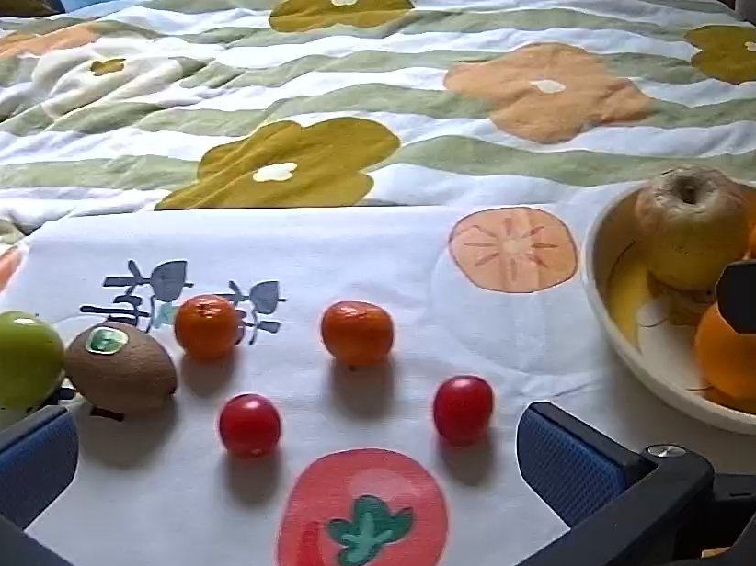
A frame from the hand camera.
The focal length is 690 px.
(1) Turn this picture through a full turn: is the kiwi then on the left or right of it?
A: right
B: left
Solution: B
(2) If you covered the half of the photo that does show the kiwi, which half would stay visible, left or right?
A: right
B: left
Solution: A
